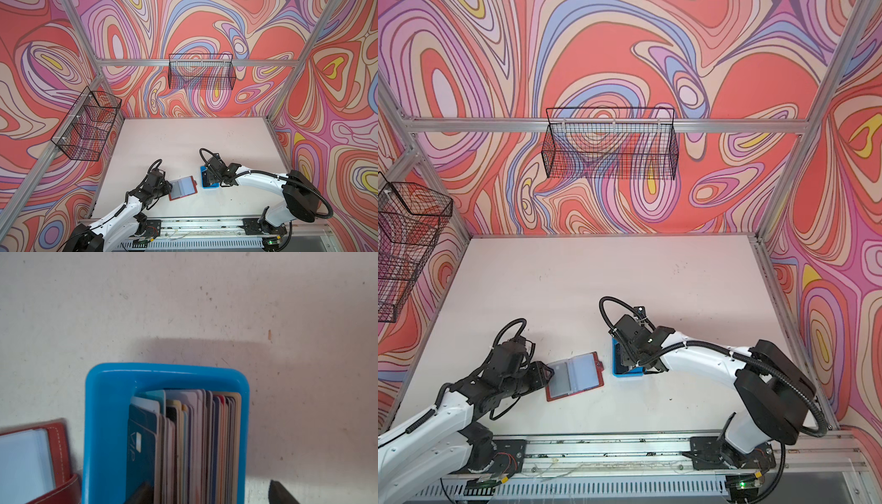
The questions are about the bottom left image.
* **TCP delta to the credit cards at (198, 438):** left by 0.004 m; up by 0.023 m; forward by 0.013 m
